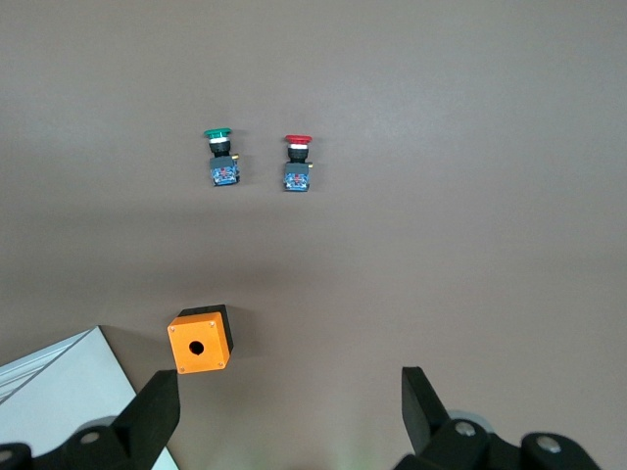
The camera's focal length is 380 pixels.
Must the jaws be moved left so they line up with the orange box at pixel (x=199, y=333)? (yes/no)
Yes.
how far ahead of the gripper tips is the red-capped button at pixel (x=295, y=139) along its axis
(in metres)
0.382
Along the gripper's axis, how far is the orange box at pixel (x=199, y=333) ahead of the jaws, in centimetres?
37.4
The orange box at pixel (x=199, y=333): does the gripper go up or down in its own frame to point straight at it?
down
